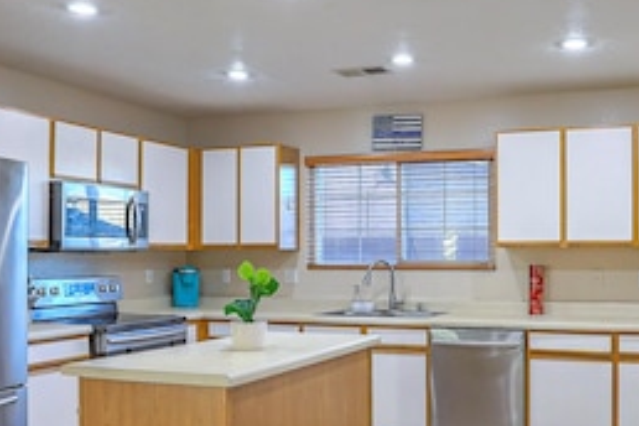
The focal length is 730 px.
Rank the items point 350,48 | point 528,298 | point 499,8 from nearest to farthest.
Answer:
point 499,8, point 350,48, point 528,298

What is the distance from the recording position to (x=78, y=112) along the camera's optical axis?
5.34 meters

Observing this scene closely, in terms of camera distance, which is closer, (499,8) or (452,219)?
(499,8)

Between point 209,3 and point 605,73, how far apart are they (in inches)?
95.9

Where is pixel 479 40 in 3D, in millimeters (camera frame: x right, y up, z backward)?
(863, 907, -3836)

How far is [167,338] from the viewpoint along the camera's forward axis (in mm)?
4964

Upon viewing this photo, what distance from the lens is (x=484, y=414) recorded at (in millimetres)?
4394

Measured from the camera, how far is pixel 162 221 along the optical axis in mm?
5563

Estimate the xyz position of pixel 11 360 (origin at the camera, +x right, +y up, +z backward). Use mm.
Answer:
(-1418, -709, -3728)

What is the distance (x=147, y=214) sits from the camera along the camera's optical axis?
531cm

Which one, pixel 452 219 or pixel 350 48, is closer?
pixel 350 48

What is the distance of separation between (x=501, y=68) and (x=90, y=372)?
9.49 ft

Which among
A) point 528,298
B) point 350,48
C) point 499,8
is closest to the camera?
point 499,8

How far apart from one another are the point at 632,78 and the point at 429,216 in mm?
1708

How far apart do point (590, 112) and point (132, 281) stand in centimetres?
350

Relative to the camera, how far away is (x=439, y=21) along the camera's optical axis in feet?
11.6

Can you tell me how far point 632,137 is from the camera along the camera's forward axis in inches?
171

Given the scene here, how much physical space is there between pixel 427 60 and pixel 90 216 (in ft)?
7.40

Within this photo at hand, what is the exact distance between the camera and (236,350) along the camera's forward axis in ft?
10.1

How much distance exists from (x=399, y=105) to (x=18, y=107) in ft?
8.09

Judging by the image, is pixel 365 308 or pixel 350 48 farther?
pixel 365 308

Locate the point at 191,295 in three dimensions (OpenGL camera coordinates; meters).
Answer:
(-0.96, -0.67, -6.00)

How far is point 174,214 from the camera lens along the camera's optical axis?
5678 mm
